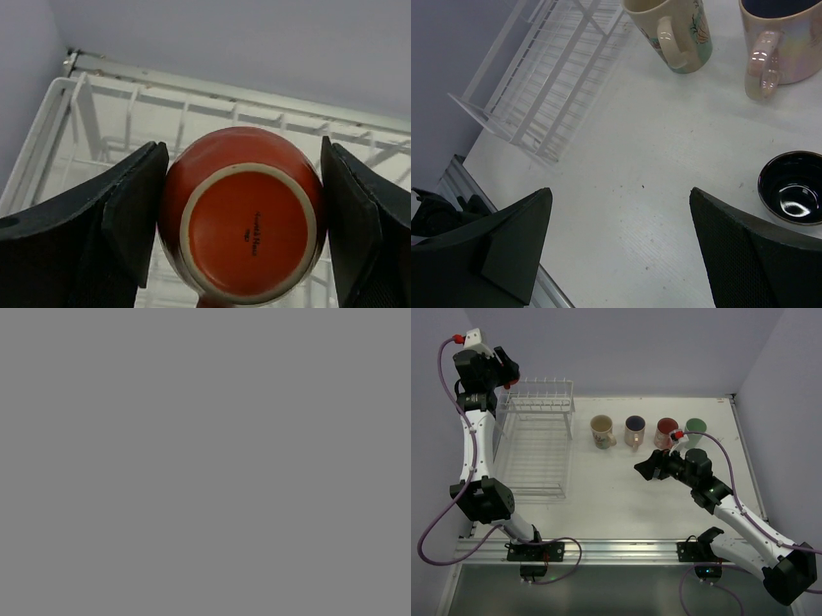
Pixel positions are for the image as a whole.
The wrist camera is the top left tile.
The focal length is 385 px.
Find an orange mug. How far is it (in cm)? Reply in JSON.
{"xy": [242, 224], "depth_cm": 10.7}
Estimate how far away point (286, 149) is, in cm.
12.2
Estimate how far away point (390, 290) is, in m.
0.090
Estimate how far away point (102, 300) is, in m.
0.095
